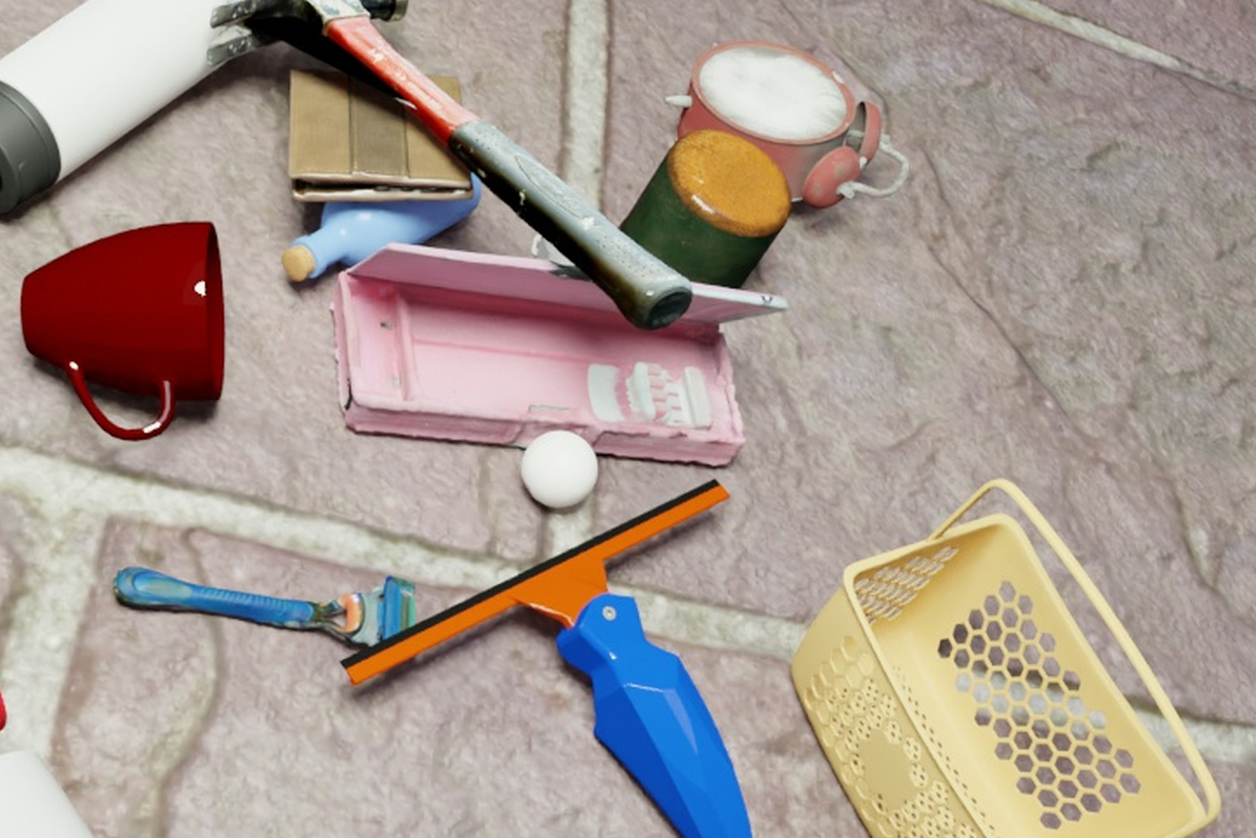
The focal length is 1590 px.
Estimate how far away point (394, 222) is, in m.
0.86
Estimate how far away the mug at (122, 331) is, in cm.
76.2
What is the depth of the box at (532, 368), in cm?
85.2
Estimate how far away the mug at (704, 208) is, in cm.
97.0
